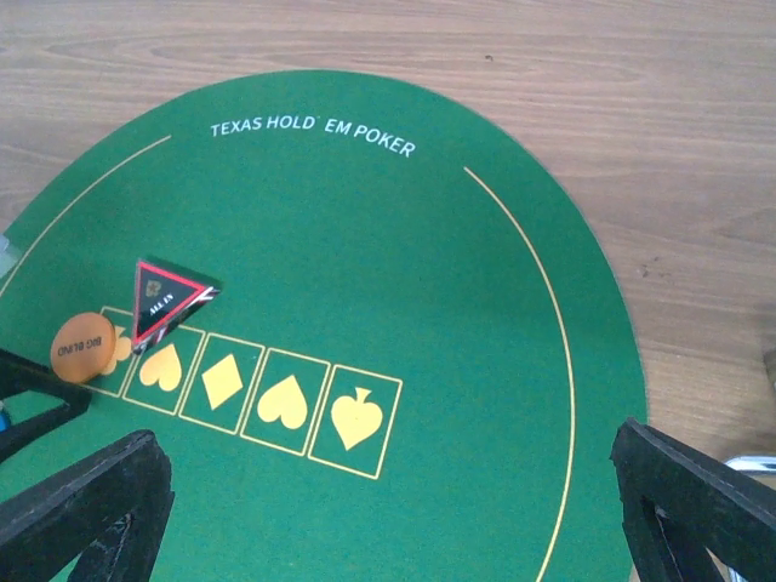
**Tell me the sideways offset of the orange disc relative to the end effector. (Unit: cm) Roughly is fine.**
21 centimetres to the left

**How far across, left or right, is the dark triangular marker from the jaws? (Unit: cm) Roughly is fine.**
15 centimetres to the left

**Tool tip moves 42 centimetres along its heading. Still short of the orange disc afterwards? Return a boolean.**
false

